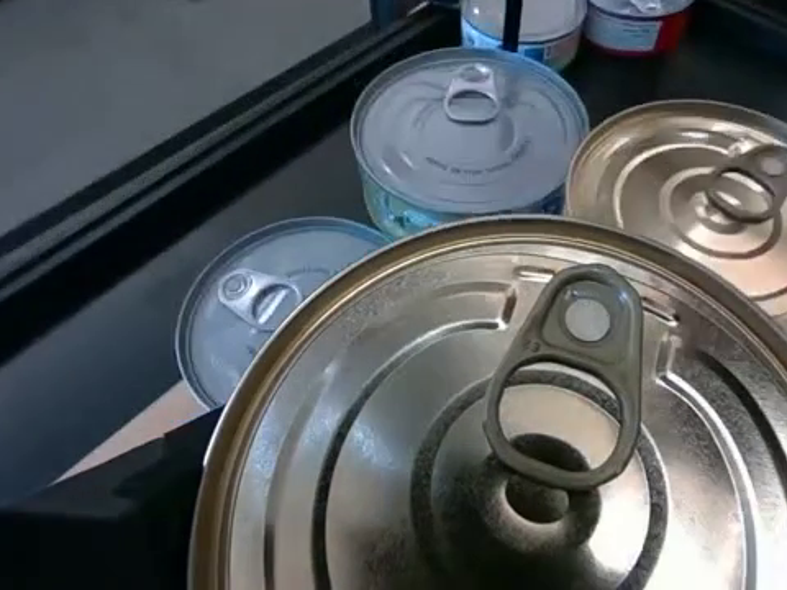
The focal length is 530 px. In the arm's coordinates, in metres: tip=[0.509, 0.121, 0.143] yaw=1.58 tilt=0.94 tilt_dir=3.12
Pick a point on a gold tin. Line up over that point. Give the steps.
Gold tin: pixel (541, 412)
Spot straight below the gripper: (512, 392)
Error right in the picture ≈ 0.002 m
Error up in the picture ≈ -0.014 m
Picture right, in the arm's axes = (cos(yaw), sin(yaw)) = (cos(1.58), sin(1.58)) = (-0.009, 1.000)
Picture up, in the arm's axes = (-sin(yaw), cos(yaw)) = (-1.000, -0.009)
Move = error right × picture right + error up × picture up = 0.002 × (-0.009, 1.000) + (-0.014) × (-1.000, -0.009) = (0.014, 0.002) m
New position = tip + move = (0.509, 0.121) + (0.014, 0.002) = (0.523, 0.123) m
Distance to move = √(0.014² + 0.002²) = 0.014 m
Lined up before moving (within 0.02 m)? 0.014 < 0.02, so yes
